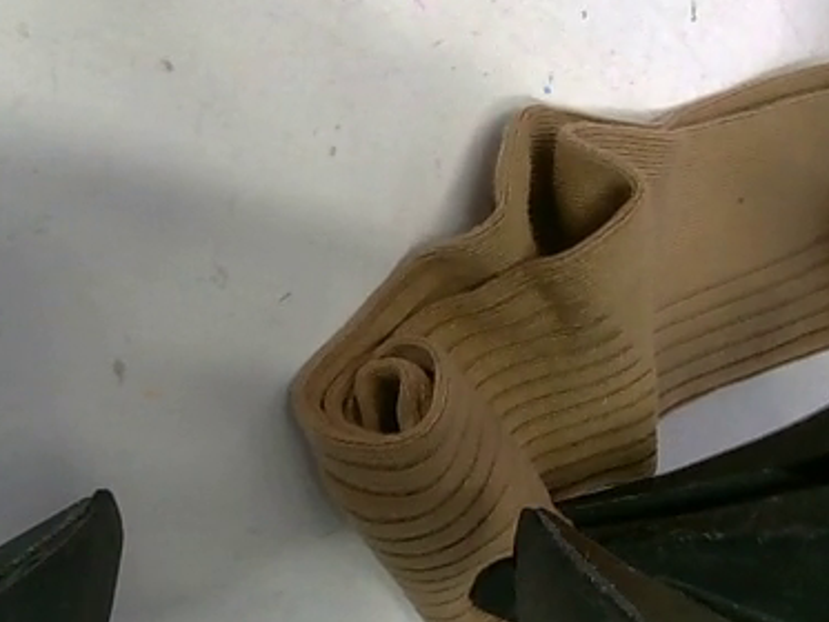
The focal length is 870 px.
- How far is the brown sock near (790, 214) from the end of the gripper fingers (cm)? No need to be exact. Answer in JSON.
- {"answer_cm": 17}
